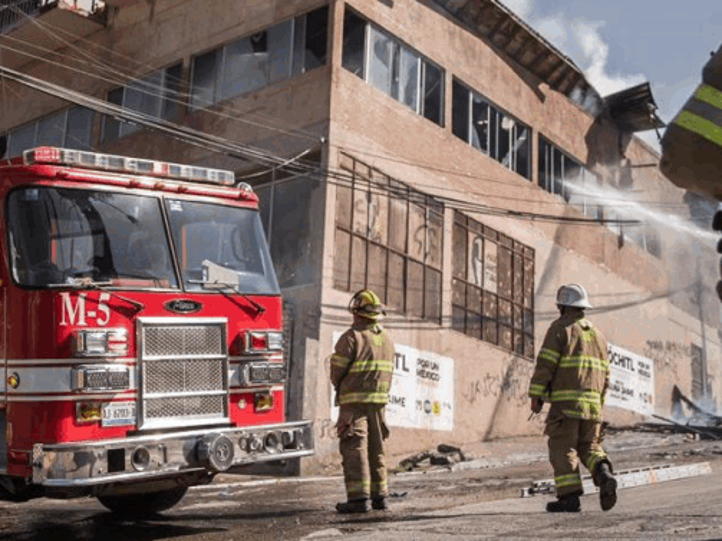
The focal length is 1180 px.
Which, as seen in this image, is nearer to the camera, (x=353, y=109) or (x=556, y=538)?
(x=556, y=538)

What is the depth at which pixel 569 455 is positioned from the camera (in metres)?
8.60

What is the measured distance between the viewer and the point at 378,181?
18.3m

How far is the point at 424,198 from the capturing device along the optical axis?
19724 mm

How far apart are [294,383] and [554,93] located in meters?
13.2

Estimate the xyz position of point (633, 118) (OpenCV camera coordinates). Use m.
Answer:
(7.13, -4.02, 31.49)

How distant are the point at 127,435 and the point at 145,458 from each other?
0.21m

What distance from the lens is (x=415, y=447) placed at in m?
18.6

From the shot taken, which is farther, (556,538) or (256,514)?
(256,514)

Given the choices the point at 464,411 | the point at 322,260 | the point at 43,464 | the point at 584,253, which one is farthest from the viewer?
the point at 584,253

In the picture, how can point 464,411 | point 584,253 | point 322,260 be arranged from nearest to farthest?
point 322,260, point 464,411, point 584,253

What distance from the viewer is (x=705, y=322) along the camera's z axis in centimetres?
3719

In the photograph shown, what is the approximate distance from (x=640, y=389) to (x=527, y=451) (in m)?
12.5

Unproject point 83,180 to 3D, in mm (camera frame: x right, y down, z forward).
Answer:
(-1891, -617, 7914)

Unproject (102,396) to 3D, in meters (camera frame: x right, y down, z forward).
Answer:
(-1.66, 0.81, 7.48)

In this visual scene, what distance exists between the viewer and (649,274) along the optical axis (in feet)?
107

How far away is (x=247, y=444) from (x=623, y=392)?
2267cm

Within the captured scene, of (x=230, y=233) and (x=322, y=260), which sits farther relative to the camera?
(x=322, y=260)

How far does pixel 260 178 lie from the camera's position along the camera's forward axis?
17618 mm

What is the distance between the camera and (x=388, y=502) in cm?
1012

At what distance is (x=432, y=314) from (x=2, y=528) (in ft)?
39.3

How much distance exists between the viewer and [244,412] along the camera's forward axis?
856cm

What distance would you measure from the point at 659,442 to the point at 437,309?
5.17m
